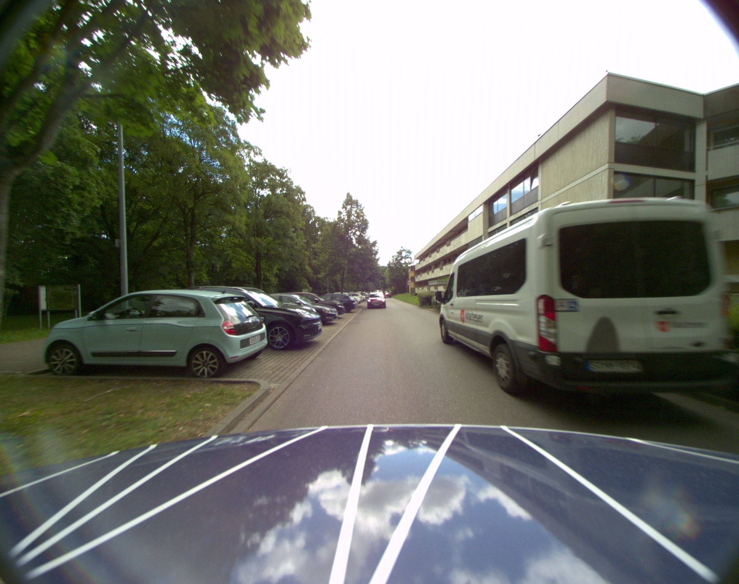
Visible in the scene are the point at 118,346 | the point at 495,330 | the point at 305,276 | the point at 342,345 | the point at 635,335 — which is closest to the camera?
the point at 635,335

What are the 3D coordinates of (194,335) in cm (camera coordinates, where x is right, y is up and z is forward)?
(-296, -68, 437)

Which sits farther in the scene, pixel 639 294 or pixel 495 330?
pixel 495 330

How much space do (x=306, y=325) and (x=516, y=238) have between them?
5426 millimetres

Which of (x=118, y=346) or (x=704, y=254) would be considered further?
(x=118, y=346)

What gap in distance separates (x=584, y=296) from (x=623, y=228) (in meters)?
0.60

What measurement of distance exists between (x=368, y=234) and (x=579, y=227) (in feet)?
85.3

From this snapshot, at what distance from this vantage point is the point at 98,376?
16.6 feet

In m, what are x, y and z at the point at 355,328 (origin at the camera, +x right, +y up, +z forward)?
(-0.74, -1.58, 12.30)

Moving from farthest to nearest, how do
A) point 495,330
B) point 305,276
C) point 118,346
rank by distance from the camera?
1. point 305,276
2. point 118,346
3. point 495,330

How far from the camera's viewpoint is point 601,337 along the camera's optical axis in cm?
206

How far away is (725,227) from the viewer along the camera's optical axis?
199 cm

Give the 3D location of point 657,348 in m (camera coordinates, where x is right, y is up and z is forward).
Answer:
(2.19, -0.41, 1.98)

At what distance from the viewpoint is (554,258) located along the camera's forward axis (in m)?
2.58

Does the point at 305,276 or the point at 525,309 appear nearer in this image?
the point at 525,309

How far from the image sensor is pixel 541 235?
286 cm

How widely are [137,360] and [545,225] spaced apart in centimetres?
629

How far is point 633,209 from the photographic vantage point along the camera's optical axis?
6.84 feet

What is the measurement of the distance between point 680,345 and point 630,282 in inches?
22.4

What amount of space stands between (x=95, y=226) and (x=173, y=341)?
1291 cm

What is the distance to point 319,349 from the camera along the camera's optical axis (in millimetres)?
7656

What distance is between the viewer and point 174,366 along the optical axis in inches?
171

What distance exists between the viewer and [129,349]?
4387mm
